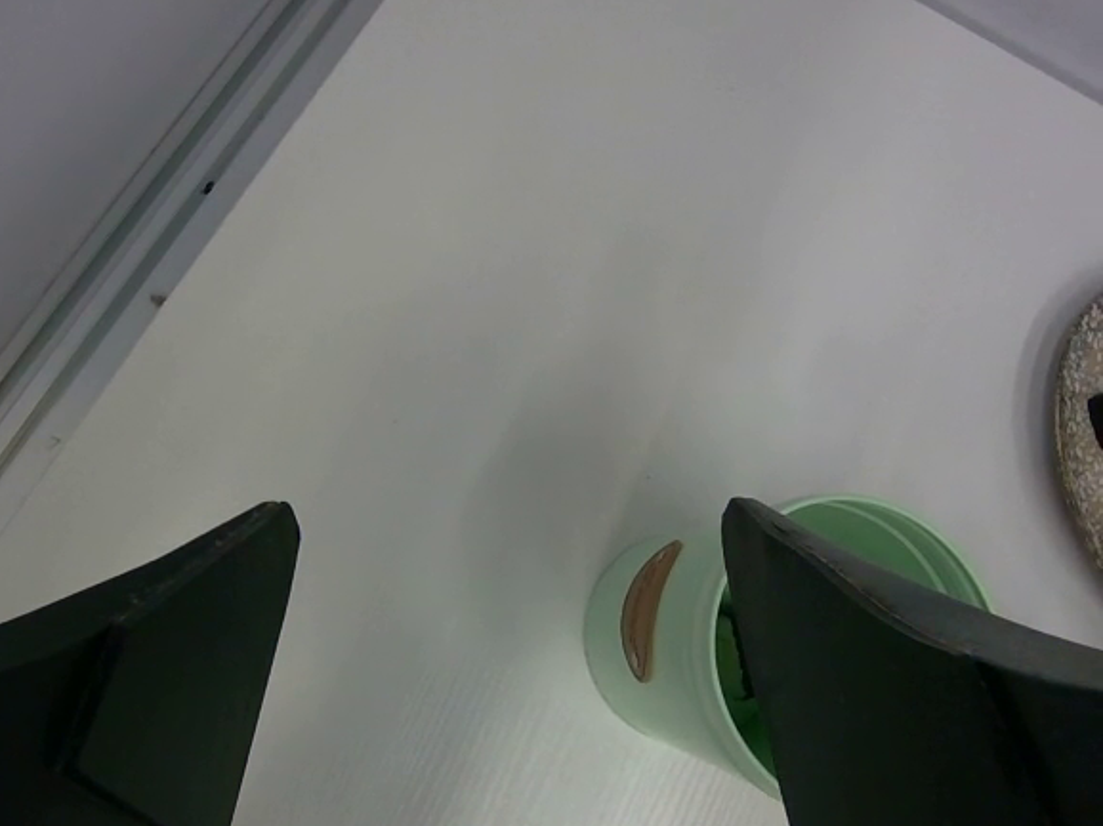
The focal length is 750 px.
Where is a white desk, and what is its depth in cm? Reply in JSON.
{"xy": [455, 252], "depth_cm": 41.7}
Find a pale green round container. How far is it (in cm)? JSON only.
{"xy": [674, 664], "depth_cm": 26.3}
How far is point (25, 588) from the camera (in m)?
0.345
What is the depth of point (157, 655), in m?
0.092
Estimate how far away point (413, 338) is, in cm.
40.2
